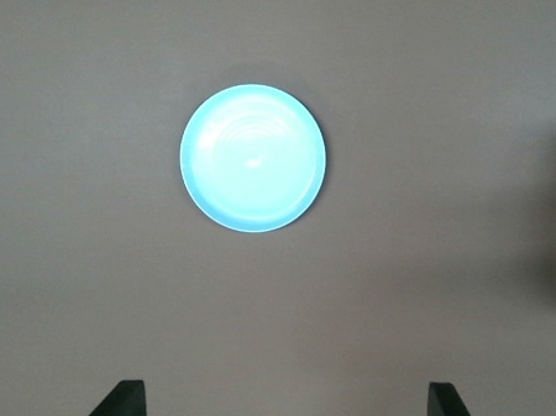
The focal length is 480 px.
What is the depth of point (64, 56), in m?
0.611
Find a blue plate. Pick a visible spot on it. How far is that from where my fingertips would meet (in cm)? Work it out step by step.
Where the fingertips would meet: at (286, 409), depth ≈ 16.4 cm
Blue plate: at (253, 154), depth ≈ 61.0 cm
Forward = object depth - fingertip depth = 61.0 - 16.4 = 44.6 cm
Right of the fingertips ≈ -6.9 cm
Down from the fingertips ≈ -15.6 cm
Distance = √(forward² + right² + down²) = √(44.6² + (-6.9)² + (-15.6)²) = 47.8 cm
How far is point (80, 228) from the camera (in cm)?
64.5
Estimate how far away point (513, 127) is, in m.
0.597
